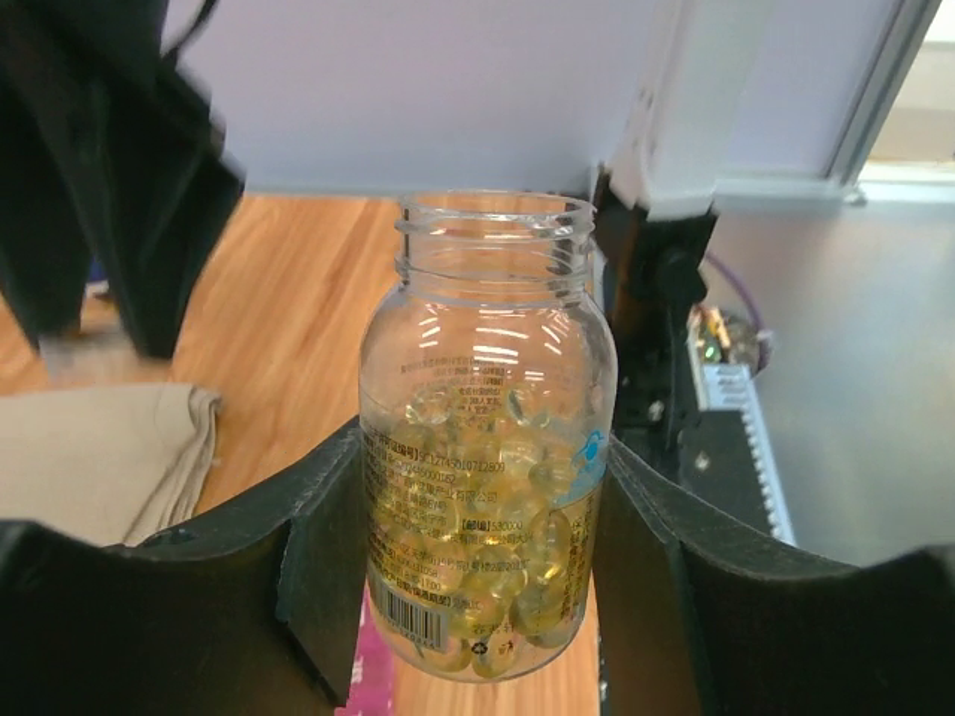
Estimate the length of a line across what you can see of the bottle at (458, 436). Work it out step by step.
Actual span ~ 4.5 cm
Opposite edges: (363, 436), (608, 436)
Span in the image = 608 - 363 = 245 px
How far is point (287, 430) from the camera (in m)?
0.458
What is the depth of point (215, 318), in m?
0.552
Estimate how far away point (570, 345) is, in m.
0.098
